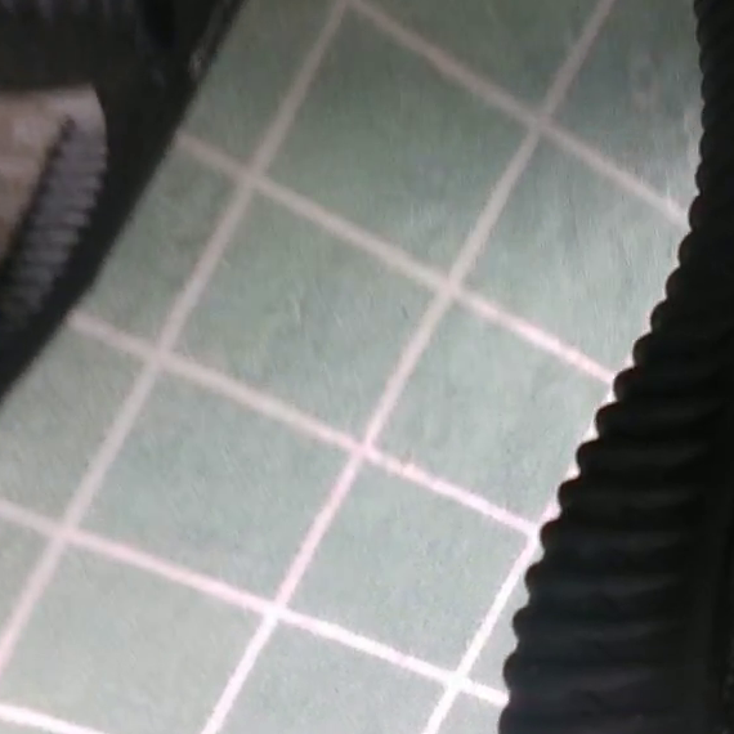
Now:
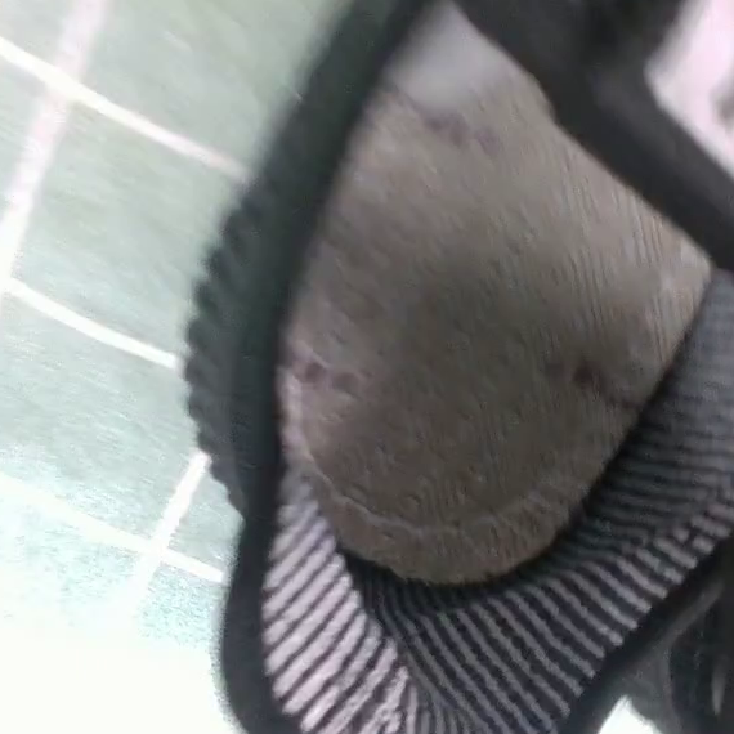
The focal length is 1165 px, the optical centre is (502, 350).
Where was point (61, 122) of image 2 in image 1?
out of view
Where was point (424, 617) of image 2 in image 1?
out of view
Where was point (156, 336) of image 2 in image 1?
out of view
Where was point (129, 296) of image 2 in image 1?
out of view
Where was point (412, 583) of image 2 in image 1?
out of view
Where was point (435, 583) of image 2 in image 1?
out of view
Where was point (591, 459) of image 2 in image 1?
out of view
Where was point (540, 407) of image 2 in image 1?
out of view
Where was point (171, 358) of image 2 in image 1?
out of view
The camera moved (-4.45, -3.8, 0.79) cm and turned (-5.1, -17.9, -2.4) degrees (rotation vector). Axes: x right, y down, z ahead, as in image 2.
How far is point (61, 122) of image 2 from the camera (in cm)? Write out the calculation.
Same point in image 1: out of view, so can't triangulate
Depth by eye ~ 20.9 cm
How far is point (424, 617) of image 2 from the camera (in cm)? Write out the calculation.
Same point in image 1: out of view, so can't triangulate
Depth by eye ~ 18.9 cm
